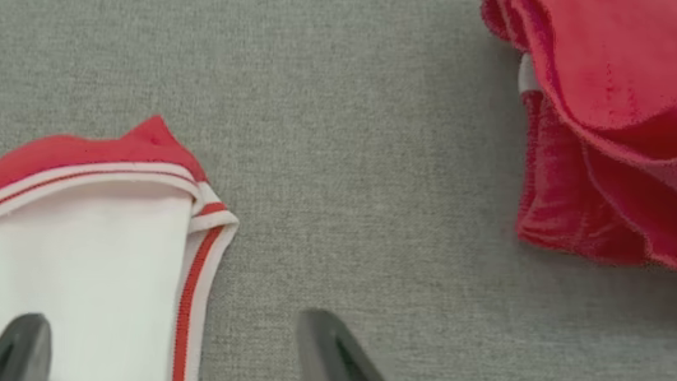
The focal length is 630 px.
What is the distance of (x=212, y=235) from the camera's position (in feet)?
0.64

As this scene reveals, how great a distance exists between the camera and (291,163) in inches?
8.79

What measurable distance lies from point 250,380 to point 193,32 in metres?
0.15

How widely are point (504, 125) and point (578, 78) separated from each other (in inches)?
2.68

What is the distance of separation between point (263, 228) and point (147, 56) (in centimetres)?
8.9

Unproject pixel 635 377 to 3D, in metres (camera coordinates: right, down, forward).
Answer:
(0.083, 0.054, 0.203)

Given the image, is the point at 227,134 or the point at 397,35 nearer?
the point at 227,134

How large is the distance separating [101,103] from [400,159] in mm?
107

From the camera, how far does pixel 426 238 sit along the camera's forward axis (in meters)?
0.22

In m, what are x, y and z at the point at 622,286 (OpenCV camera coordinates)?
(0.084, 0.031, 0.221)

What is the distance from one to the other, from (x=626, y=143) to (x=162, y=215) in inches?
4.32

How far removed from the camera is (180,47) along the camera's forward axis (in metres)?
0.25

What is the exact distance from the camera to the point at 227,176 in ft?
0.70

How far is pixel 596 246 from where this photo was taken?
0.21m

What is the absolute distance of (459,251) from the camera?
0.706ft

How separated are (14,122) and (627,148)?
7.13 inches

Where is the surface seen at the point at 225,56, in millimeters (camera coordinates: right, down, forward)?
(-43, -51, 250)

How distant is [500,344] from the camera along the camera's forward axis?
19.9 cm

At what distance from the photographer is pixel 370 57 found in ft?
0.86
